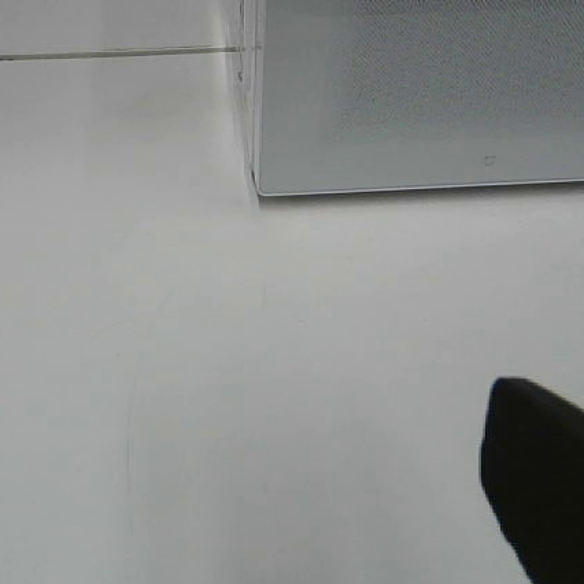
With respect to the gripper, is the shut microwave near (455, 96) located on the left or on the right?
A. right
B. left
A.
Should the gripper go up or down in the onboard camera view so it's aimed squarely at the shut microwave near (455, 96)?
A. up
B. down
A.
how far till the fingertips are even with the shut microwave near (455, 96)
A. 26.4 inches
B. 15.3 inches
B.
